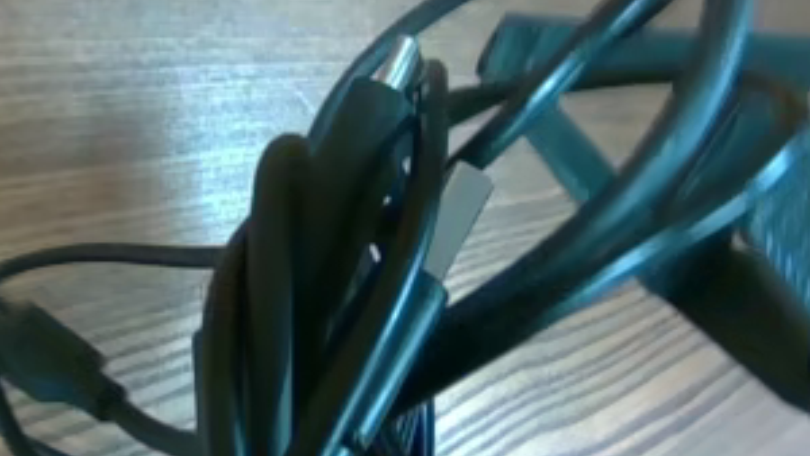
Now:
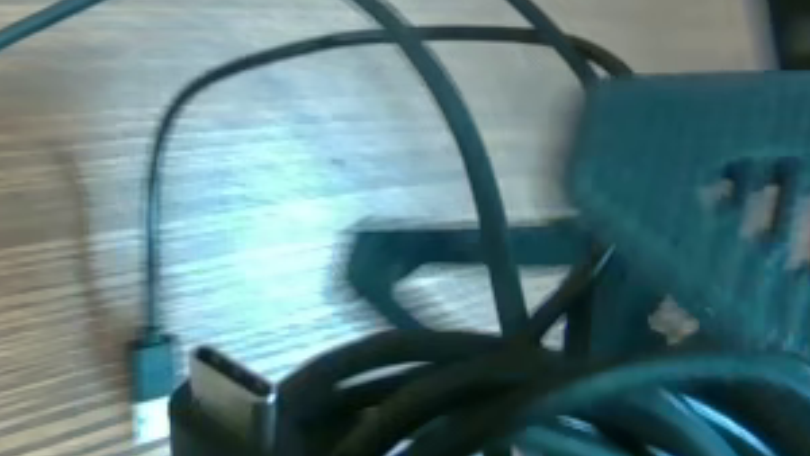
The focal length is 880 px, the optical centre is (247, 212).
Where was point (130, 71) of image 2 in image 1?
out of view
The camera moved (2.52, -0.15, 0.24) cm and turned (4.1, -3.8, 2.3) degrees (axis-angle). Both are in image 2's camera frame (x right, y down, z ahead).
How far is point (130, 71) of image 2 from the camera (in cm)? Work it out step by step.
Same point in image 1: out of view, so can't triangulate
Depth by eye: about 25.4 cm
